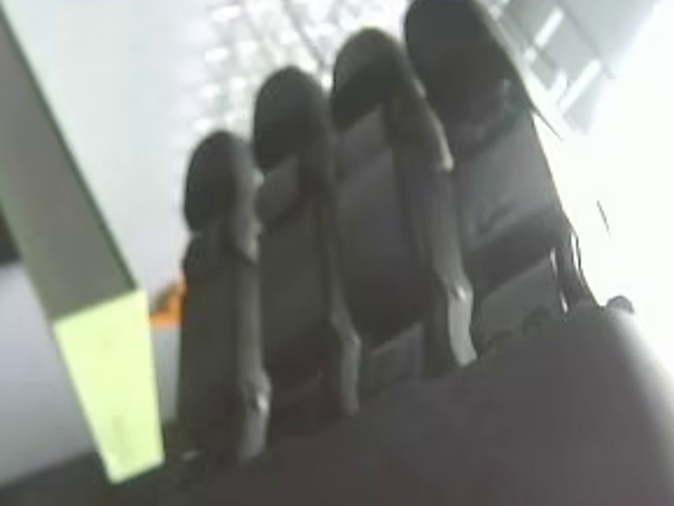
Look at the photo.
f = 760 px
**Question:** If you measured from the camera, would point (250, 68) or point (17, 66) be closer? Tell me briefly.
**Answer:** Point (17, 66) sits closer.

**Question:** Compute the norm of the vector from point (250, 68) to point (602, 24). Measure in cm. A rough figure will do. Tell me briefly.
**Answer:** About 18 cm, straight-line.

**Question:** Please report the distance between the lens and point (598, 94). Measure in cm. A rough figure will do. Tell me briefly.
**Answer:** About 44 cm.

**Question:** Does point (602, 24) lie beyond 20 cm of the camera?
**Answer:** yep

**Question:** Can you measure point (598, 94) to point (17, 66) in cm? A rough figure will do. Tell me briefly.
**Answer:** Looks like 32 cm.

